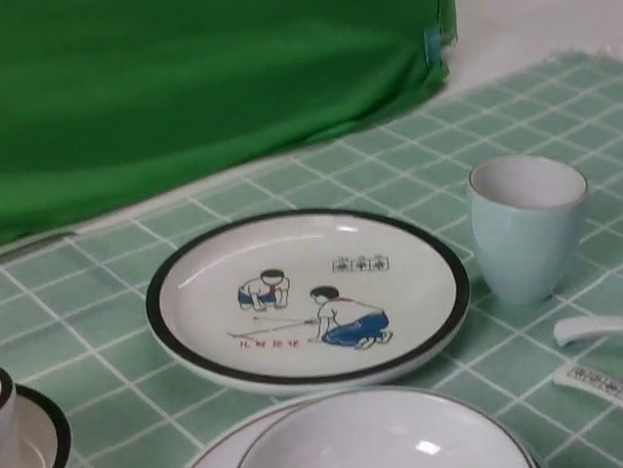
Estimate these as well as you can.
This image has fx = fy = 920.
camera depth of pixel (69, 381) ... 529 mm
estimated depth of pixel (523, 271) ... 551 mm
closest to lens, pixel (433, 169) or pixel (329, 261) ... pixel (329, 261)
